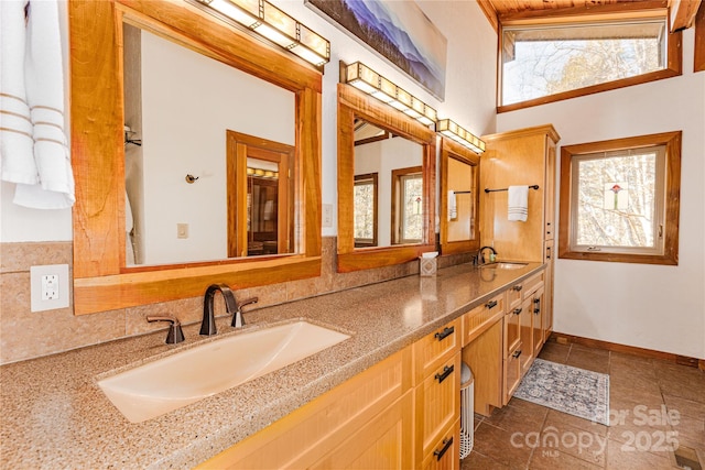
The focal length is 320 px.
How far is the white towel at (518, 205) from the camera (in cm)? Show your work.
Edge pixels: (518, 185), (516, 221)
Actual size: about 33.6 cm
Size in pixels = sqrt((518 - 516)^2 + (221 - 185)^2) = 36 px
Depth = focal length * actual size / size in pixels = 320 * 33.6 / 36 = 298.7 cm
